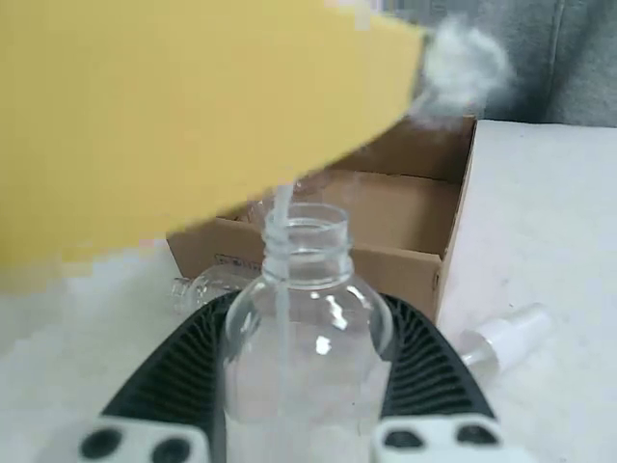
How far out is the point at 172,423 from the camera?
78 millimetres

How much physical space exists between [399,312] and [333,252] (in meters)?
0.03

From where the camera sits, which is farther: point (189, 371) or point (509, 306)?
point (509, 306)

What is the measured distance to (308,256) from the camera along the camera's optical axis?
103 mm

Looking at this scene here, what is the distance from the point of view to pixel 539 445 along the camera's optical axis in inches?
6.95

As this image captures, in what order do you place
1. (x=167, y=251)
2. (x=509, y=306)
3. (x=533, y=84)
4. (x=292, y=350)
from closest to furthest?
1. (x=292, y=350)
2. (x=509, y=306)
3. (x=167, y=251)
4. (x=533, y=84)

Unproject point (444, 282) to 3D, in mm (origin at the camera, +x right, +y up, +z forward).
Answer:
(68, -27, 231)

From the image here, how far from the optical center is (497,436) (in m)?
0.07

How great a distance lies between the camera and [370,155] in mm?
339

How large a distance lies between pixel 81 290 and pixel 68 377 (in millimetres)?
64

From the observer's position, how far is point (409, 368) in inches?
3.70

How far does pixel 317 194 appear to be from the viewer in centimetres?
32.9

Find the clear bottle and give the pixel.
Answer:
(307, 251)

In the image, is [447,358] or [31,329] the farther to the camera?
[31,329]

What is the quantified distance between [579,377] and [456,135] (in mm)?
171

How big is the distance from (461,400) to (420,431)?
0.50 inches

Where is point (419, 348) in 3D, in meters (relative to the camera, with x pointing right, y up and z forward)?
(0.023, -0.027, 0.099)

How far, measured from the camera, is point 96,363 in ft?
0.74
